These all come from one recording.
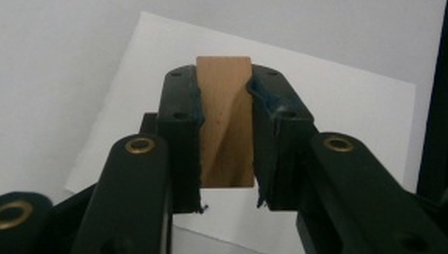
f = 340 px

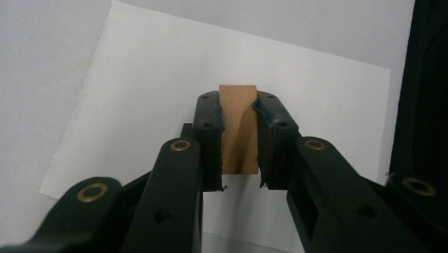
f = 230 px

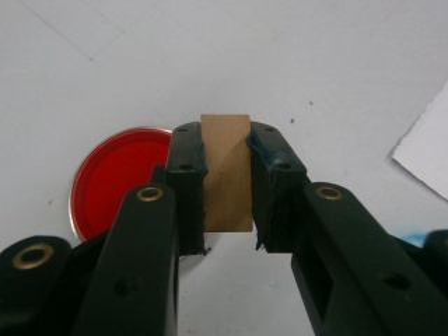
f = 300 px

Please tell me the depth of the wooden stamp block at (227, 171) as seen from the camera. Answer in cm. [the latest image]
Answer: 10.4
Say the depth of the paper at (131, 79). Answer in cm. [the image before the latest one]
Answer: 11.4
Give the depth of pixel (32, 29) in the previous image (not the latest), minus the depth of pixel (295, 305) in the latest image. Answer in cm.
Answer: -4.4
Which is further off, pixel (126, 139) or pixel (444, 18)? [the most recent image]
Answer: pixel (444, 18)
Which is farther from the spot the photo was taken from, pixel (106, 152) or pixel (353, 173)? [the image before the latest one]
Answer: pixel (106, 152)
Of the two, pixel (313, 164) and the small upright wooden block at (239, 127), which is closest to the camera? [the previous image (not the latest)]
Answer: pixel (313, 164)
